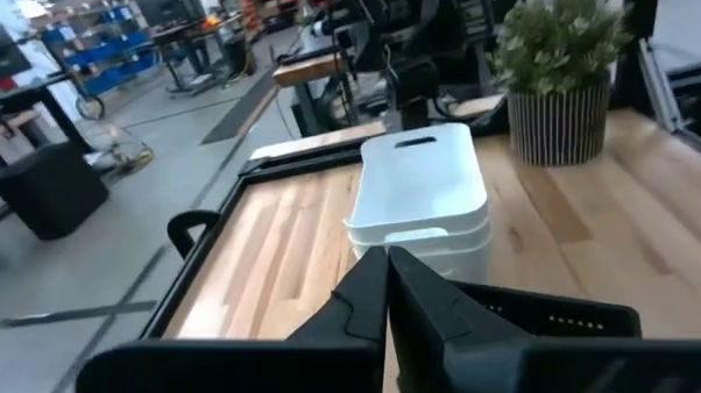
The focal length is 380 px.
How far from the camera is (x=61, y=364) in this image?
1.716 m

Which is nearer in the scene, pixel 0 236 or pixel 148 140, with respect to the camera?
pixel 0 236

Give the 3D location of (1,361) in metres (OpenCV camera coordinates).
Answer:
(-1.709, 0.808, 1.855)

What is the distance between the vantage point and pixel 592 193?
485 mm

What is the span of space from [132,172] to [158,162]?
0.279 metres

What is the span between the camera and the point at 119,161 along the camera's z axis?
12.071 ft

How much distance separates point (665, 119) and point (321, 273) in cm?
55.9

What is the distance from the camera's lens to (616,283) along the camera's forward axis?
0.369m

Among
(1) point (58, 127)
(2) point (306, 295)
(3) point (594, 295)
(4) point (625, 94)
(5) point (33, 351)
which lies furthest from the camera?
(1) point (58, 127)

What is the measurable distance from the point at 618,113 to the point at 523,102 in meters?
0.237

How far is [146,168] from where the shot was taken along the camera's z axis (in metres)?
3.654

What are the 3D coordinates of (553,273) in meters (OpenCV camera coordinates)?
(0.219, 0.083, 0.400)

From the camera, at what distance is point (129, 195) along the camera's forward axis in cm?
317.5

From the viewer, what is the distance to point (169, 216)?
8.720 ft

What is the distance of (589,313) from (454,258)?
0.116 m

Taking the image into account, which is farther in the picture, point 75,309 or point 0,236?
point 0,236

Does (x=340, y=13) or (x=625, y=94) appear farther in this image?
(x=340, y=13)

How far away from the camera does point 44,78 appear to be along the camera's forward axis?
352.9 cm

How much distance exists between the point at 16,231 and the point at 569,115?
4119mm

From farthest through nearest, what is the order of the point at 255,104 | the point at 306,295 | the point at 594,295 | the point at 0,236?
the point at 255,104 → the point at 0,236 → the point at 306,295 → the point at 594,295

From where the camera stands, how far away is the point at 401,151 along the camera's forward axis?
512 millimetres

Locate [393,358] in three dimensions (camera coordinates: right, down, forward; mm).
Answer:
(41, 156, 359)

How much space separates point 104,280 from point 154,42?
3707 mm
